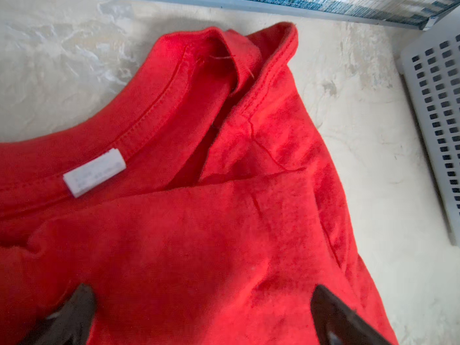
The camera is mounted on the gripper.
The red t-shirt at (202, 244): offset from the fingertips, in the hand frame? (in inches) Reply in plain English.
Answer: Approximately 0.0 inches to the right, 0.2 inches up and 0.9 inches forward.
